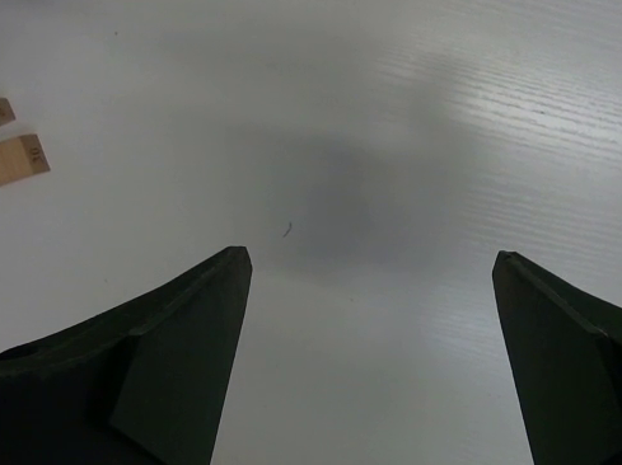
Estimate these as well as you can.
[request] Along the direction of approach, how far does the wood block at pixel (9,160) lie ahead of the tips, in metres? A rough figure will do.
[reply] 0.13 m
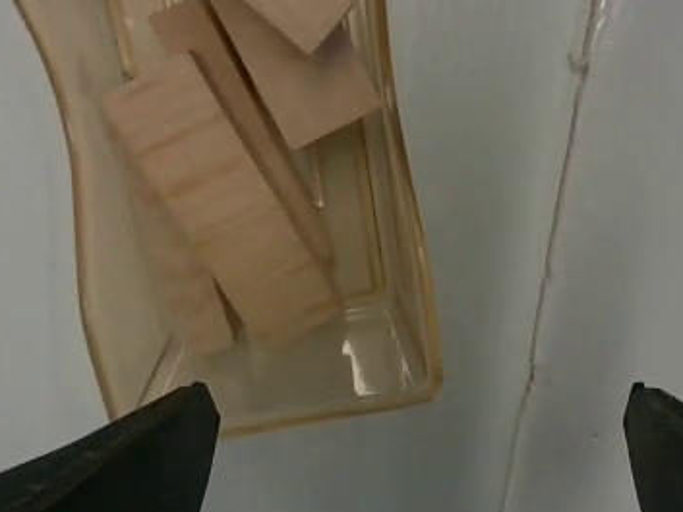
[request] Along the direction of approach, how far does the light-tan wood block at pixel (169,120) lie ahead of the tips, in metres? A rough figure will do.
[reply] 0.07 m
